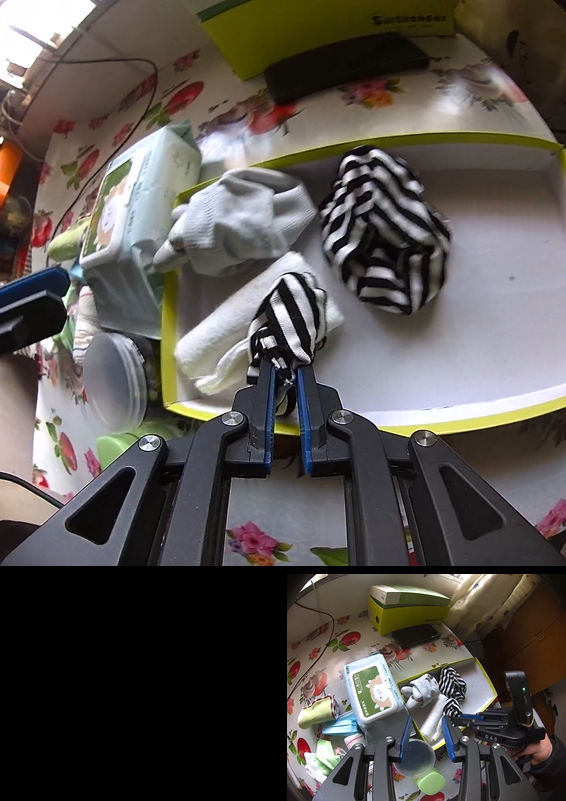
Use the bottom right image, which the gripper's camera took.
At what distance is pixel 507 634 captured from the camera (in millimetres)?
610

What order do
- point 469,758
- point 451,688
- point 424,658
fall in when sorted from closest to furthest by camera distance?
1. point 469,758
2. point 451,688
3. point 424,658

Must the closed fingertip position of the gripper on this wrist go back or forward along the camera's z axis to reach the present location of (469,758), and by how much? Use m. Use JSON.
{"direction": "back", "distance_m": 0.074}

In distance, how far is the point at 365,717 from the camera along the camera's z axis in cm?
13.8

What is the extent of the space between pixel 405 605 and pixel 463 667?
0.260 meters

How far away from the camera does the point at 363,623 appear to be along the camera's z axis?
0.275m

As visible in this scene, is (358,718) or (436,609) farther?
(436,609)

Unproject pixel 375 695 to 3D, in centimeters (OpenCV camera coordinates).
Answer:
(-7.9, 0.7, 15.4)

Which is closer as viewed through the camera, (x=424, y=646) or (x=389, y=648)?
(x=389, y=648)

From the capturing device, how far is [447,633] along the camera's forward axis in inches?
15.14

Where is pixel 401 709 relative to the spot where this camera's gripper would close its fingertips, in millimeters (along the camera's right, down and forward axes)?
(-40, -4, 37)

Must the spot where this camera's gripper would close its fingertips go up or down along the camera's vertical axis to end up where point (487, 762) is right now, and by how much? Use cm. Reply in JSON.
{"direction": "down", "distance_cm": 2.2}

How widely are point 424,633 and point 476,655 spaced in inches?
20.49

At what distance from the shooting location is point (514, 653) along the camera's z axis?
648 millimetres

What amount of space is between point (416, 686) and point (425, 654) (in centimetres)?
14.3

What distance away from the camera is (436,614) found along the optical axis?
329mm

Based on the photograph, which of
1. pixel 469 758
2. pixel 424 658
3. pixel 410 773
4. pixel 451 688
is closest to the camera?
pixel 469 758

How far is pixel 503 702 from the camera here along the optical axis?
0.912 metres

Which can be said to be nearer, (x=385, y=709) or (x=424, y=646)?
(x=385, y=709)

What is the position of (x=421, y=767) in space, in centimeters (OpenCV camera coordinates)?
(-0.7, 12.8, 14.6)

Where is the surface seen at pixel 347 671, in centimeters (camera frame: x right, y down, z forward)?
(-14.4, -3.6, 15.6)

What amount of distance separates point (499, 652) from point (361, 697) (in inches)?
41.16

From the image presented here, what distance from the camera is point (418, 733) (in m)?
0.192

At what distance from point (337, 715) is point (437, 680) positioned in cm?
24.6

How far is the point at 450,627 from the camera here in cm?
42.1

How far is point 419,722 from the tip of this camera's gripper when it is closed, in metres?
0.088

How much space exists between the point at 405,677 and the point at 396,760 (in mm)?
211
